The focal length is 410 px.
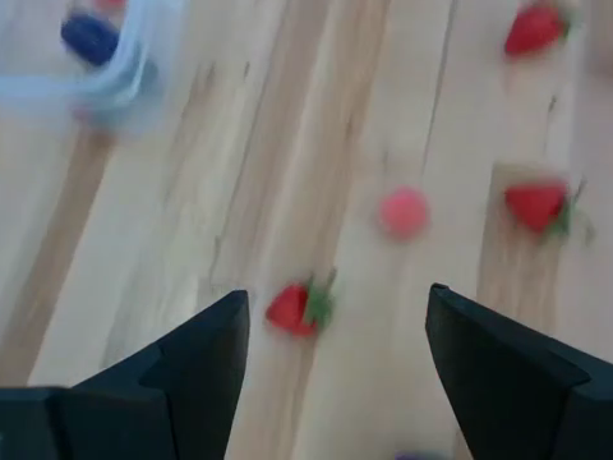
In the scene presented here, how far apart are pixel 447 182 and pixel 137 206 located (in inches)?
8.32

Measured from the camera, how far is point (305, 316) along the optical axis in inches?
9.13

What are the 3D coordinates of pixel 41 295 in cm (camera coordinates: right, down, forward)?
(-18.0, 4.5, 27.4)

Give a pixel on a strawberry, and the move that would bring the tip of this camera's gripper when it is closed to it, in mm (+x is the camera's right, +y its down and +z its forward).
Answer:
(295,307), offset (-14, 23, 122)

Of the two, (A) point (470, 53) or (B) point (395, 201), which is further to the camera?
(A) point (470, 53)

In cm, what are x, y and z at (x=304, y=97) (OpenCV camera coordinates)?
(-0.2, -9.5, 29.8)

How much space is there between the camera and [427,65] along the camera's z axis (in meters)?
0.30

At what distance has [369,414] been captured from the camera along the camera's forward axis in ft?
0.79

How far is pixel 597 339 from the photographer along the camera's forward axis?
0.791ft

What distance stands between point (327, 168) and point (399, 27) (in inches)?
4.85

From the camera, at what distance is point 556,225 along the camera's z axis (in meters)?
0.24

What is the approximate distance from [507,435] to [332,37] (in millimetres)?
299

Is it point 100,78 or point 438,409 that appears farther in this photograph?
point 438,409

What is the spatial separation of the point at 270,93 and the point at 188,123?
63 mm

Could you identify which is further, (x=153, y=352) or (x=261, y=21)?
(x=261, y=21)

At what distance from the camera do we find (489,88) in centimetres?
28.8

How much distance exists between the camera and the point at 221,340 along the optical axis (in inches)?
3.13

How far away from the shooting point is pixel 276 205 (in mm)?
278
